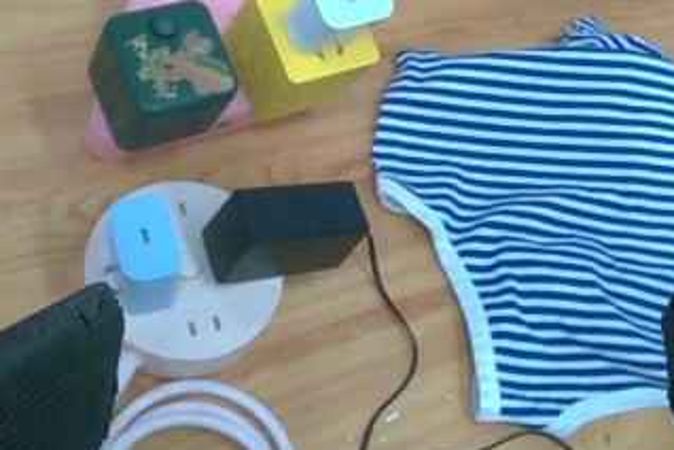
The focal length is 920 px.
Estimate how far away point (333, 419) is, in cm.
48.2
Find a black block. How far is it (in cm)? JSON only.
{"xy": [282, 232], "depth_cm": 44.0}
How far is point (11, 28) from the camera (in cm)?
53.8
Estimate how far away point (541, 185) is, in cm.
59.6
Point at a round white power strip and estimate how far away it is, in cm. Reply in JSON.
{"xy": [189, 338], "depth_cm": 44.8}
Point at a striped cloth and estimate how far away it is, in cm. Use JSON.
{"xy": [543, 147], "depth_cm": 60.2}
